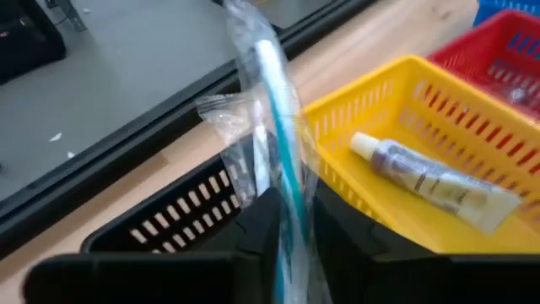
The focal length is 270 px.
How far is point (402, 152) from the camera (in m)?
0.186
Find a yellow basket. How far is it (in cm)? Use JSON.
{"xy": [409, 105], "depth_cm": 20.9}
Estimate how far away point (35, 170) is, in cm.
125.4
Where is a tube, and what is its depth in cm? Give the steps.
Pixel: (467, 197)
Edge pixels: (423, 198), (439, 163)
Size in pixels = √((439 − 423)² + (198 − 163)²) = 38 px
Real size ≈ 2.5 cm
Depth = focal length × real size ÷ size in pixels = 270 × 2.5 ÷ 38 = 17.8 cm
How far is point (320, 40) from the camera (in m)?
0.310
